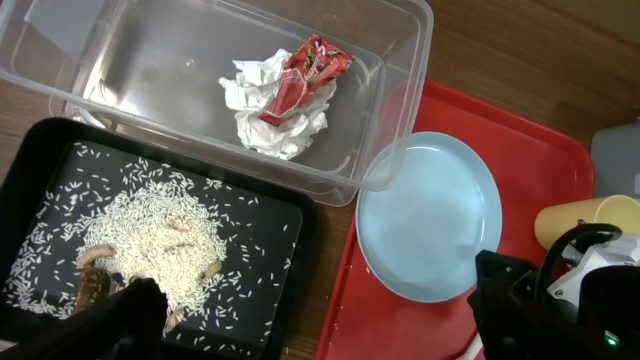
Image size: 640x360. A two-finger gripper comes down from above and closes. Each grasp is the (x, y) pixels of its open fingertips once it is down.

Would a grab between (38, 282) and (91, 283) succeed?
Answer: No

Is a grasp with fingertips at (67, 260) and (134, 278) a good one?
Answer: No

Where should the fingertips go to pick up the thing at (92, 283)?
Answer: [[48, 297], [132, 279]]

